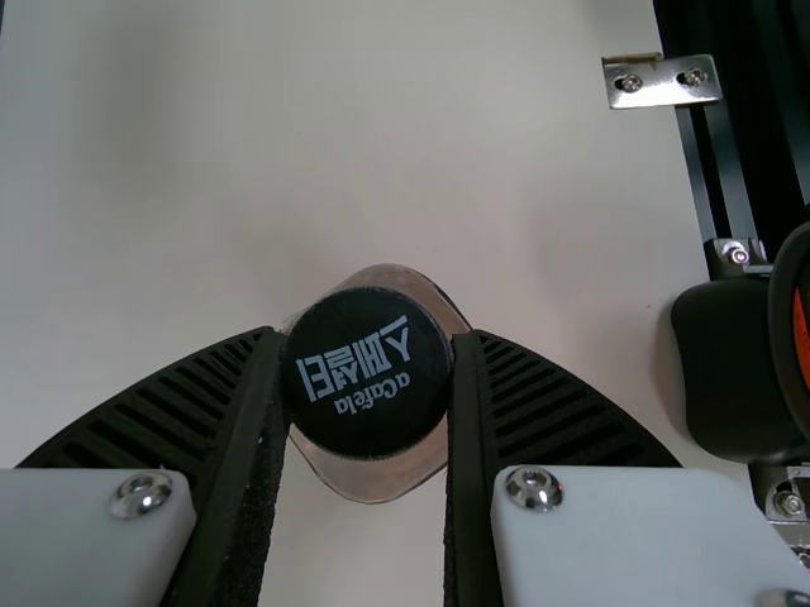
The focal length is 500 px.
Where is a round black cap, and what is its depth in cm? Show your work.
Location: (367, 354)
Edge pixels: (358, 458), (373, 287)
Apparent size = √((373 - 358)² + (458 - 287)²) = 172 px
True size ≈ 3.9 cm
Depth = focal length · true size / apparent size = 500 · 3.9 / 172 = 11.3 cm
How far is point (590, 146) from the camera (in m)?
0.306
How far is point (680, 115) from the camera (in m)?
0.307
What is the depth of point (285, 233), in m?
0.304
